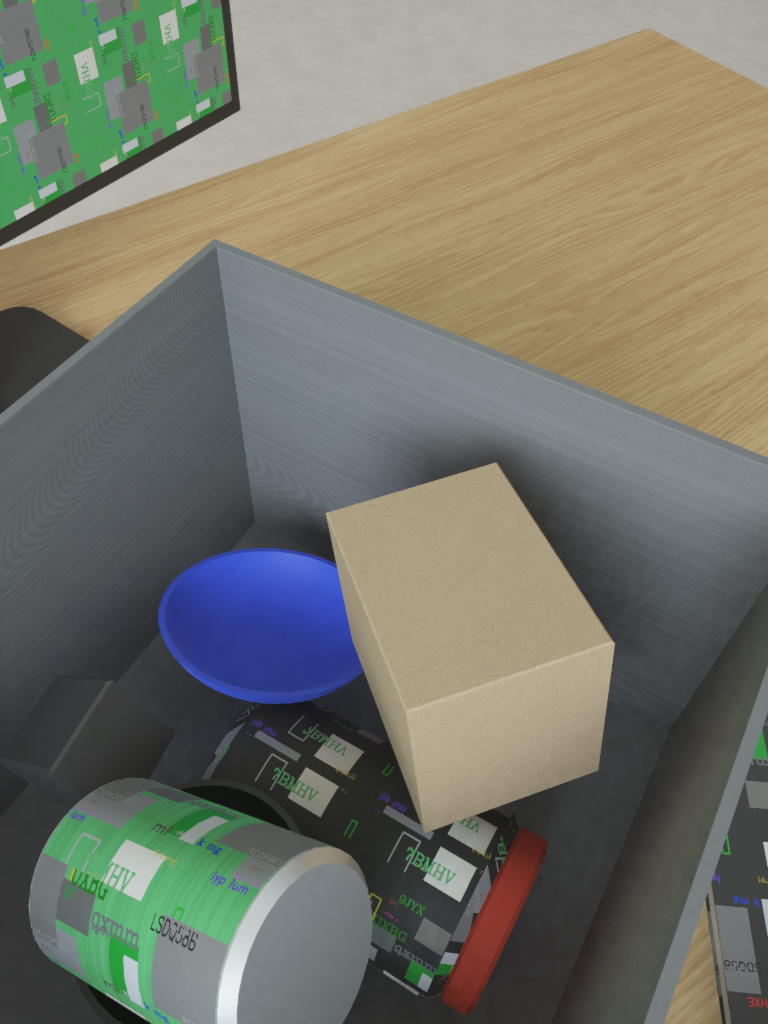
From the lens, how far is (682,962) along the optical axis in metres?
0.23

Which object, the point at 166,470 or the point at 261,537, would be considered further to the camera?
the point at 261,537

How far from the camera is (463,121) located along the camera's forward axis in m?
0.94

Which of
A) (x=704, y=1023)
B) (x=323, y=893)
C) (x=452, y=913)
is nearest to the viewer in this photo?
(x=323, y=893)

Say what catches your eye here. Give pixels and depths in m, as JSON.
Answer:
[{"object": "bowl", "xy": [261, 625], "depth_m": 0.464}, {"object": "jar", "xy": [409, 872], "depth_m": 0.371}]

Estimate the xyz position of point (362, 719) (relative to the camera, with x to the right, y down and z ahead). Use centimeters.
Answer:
(-1.2, 11.9, 50.7)

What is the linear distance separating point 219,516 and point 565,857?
27.8 cm

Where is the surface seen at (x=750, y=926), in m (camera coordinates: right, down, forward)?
(0.181, 0.204, 0.435)

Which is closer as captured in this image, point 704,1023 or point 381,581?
point 381,581

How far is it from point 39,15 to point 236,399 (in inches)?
10.25

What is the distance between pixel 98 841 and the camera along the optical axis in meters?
0.32

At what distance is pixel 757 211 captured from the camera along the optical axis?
84.8 cm

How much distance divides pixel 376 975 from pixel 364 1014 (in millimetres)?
17

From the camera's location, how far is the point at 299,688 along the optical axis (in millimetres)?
429

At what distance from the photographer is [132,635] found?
511 millimetres

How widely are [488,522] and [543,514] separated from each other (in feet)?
0.30

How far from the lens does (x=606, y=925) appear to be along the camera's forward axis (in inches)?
15.07

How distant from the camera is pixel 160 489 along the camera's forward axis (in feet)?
1.55
